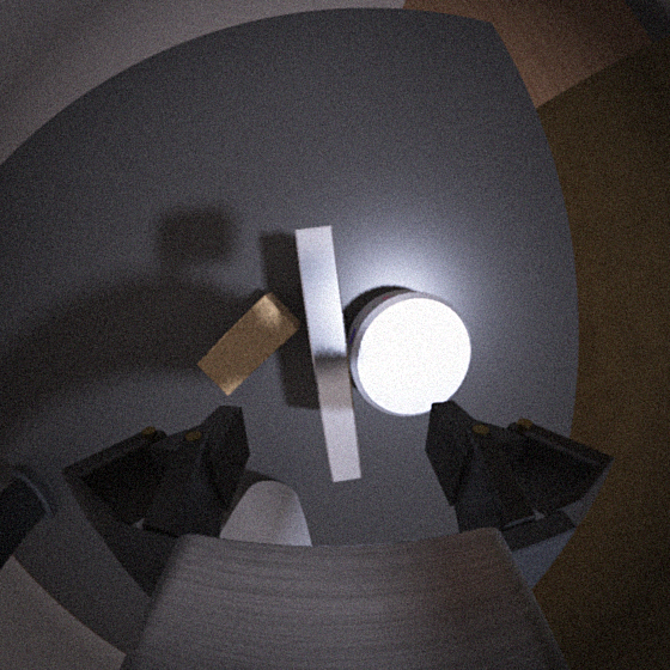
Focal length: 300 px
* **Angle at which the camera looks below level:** 78°
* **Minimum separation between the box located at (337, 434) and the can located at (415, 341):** 6 mm
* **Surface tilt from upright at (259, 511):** 9°
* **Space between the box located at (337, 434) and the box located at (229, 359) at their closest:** 8 mm
